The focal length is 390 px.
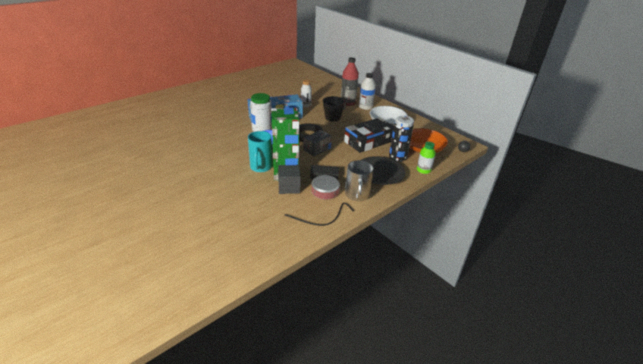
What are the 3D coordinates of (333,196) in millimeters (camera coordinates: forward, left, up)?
(1165, -35, -44)

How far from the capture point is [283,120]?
1.11m

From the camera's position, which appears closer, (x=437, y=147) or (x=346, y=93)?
(x=437, y=147)

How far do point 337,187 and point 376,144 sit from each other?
1.076ft

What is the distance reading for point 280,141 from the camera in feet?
3.77

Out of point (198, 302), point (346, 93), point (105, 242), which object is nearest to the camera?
point (198, 302)

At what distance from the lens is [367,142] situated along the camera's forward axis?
1.38m

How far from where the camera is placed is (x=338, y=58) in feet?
6.96

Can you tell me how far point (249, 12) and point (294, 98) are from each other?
1.947 ft

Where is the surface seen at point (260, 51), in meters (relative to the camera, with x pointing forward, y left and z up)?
(1.986, 0.310, 0.664)

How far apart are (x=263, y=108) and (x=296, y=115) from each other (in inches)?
11.90

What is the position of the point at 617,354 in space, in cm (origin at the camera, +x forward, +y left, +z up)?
(181.1, -137.0, -79.8)

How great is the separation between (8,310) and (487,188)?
65.37 inches

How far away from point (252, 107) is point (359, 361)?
3.889 ft

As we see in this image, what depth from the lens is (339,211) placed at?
3.678 ft

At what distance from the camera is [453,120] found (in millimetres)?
1713

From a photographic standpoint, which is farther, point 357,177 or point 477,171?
point 477,171

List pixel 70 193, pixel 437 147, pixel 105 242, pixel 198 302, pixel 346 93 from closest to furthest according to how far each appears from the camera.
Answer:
pixel 198 302
pixel 105 242
pixel 70 193
pixel 437 147
pixel 346 93

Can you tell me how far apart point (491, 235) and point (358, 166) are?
160.2 centimetres

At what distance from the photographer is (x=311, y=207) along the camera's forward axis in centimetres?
113.7

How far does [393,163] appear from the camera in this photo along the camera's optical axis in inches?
51.76

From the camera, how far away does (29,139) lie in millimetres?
1365
